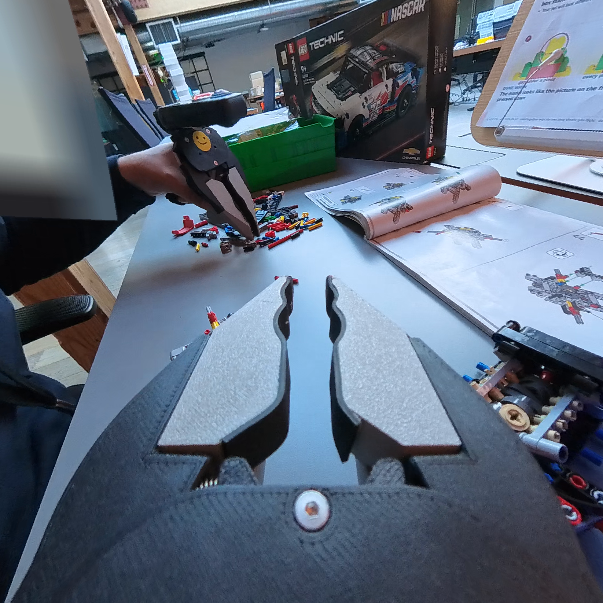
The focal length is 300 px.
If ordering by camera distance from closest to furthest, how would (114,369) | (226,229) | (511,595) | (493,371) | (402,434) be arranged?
(511,595) < (402,434) < (493,371) < (114,369) < (226,229)

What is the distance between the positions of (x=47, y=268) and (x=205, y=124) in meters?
0.321

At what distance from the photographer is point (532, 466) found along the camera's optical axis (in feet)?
0.191

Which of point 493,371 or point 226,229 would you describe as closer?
point 493,371

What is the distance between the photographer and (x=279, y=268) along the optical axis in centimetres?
37.3

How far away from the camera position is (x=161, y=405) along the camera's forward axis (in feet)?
0.238

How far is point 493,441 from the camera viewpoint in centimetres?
6.3

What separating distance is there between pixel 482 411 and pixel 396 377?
2.1 cm

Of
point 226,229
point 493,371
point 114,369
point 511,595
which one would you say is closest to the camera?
point 511,595

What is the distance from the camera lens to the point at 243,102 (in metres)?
0.345

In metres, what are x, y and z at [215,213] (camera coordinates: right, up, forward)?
(-0.124, 0.127, 0.435)

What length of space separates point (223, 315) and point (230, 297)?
3.4 cm

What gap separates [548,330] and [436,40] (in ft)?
1.748

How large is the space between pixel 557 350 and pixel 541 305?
4.08 inches

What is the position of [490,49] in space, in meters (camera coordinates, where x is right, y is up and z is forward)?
(1.276, 1.700, 1.989)

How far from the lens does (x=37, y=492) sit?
0.230 metres

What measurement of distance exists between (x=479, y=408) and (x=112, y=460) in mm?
83

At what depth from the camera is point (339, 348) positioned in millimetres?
90

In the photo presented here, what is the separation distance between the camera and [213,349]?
0.090m

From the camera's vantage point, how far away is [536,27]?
370 millimetres

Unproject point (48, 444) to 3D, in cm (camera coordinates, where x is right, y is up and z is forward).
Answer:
(-21.7, -12.3, 25.8)

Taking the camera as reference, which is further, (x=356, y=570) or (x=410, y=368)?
(x=410, y=368)
